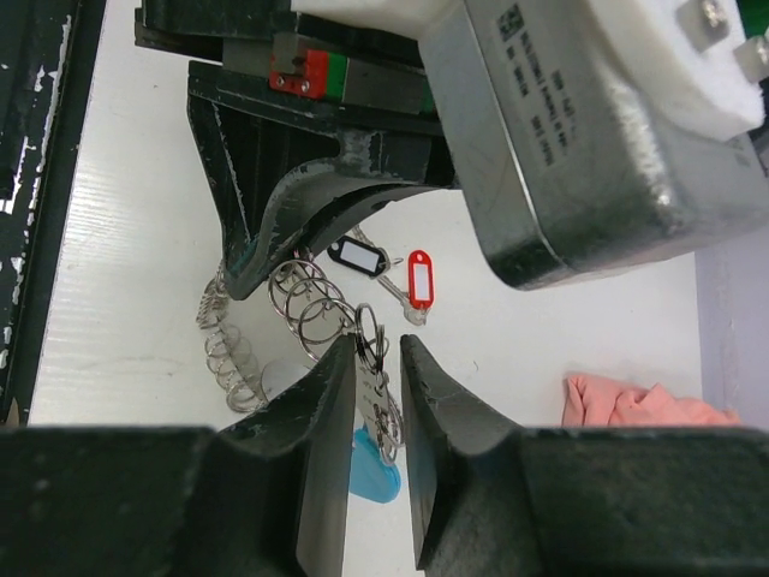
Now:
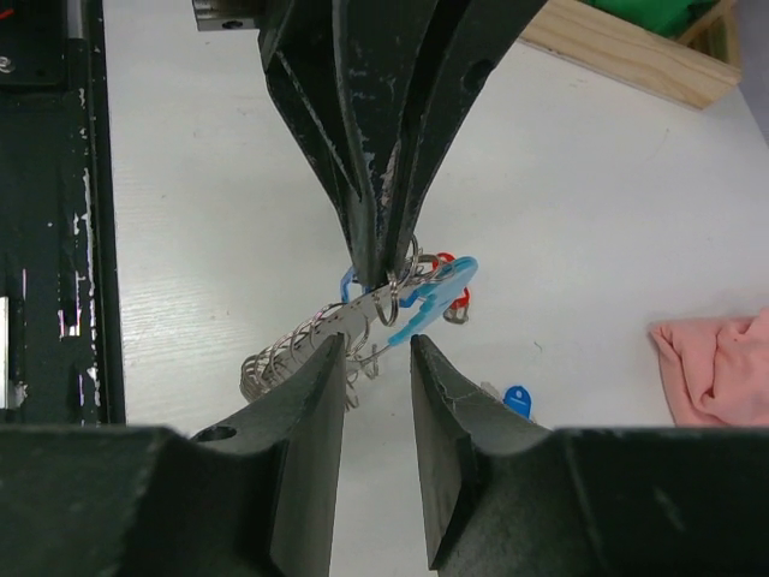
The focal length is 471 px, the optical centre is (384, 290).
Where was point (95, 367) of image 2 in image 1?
[22, 258]
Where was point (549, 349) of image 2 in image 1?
[484, 371]
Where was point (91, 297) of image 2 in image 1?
[38, 174]
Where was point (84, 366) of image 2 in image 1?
[8, 252]
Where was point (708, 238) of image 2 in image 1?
[631, 310]
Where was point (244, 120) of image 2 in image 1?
hidden
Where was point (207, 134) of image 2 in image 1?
hidden
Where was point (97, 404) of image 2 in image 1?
[15, 301]
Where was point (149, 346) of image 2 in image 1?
[95, 253]
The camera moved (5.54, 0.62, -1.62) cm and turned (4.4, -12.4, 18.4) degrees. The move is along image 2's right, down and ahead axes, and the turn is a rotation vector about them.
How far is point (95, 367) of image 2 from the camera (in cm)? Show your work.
In image 1: (22, 258)
Lens distortion: small
Corrected for the turn = (22, 258) rotated by (-4.4, 12.4, -18.4) degrees = (172, 383)
Shift in x = 172 − 95 = 77 px
Pixels from centre = 172 − 384 = -212 px
Depth = (focal length × move right − pixels from centre × move ahead) ÷ shift = (471 × 5.54 − (-212) × (-1.62)) ÷ 77 = (2609.34 − 343.44) ÷ 77 = 2265.9 ÷ 77 = 29.4 cm
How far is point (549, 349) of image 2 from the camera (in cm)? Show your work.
In image 1: (484, 371)
Lens distortion: small
Corrected for the turn = (484, 371) rotated by (-4.4, 12.4, -18.4) degrees = (627, 360)
Shift in x = 627 − 549 = 78 px
Pixels from centre = 627 − 384 = 243 px
Depth = (focal length × move right − pixels from centre × move ahead) ÷ shift = (471 × 5.54 − 243 × (-1.62)) ÷ 78 = (2609.34 − (-393.66)) ÷ 78 = 3003 ÷ 78 = 38.5 cm
